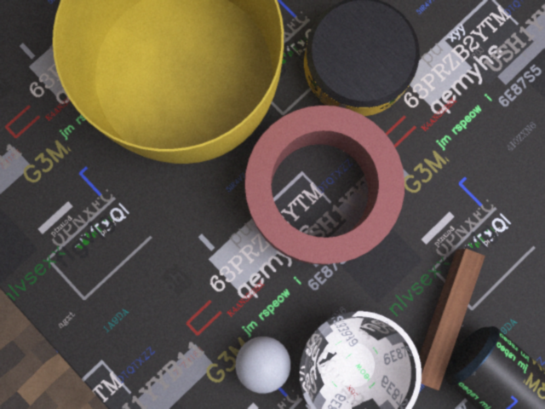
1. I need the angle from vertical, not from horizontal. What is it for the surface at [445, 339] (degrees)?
approximately 90 degrees
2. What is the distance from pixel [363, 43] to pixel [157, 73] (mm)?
approximately 160 mm
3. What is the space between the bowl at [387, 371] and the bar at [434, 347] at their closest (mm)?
approximately 9 mm
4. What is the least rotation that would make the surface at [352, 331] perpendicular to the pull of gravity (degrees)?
approximately 53 degrees
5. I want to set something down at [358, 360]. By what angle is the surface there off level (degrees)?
approximately 0 degrees
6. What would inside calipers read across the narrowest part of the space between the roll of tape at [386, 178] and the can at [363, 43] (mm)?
approximately 7 mm
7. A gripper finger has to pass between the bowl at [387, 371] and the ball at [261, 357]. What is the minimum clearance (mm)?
approximately 10 mm
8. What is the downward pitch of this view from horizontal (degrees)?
approximately 84 degrees
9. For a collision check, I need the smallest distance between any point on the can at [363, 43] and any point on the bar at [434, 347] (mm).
approximately 121 mm
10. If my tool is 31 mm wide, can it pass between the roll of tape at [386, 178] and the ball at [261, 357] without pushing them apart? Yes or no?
yes
